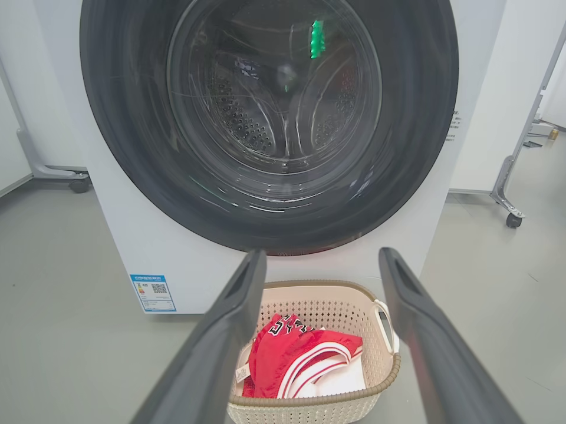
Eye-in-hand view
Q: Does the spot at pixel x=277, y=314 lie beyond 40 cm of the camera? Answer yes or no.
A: Yes
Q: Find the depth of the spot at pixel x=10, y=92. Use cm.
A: About 84.2 cm
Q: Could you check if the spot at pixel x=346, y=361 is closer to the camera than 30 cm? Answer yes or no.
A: No
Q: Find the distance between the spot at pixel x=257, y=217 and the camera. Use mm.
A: About 438 mm
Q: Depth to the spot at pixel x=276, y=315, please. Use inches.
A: About 19.8 in
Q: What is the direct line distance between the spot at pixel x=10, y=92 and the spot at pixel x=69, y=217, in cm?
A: About 38.5 cm
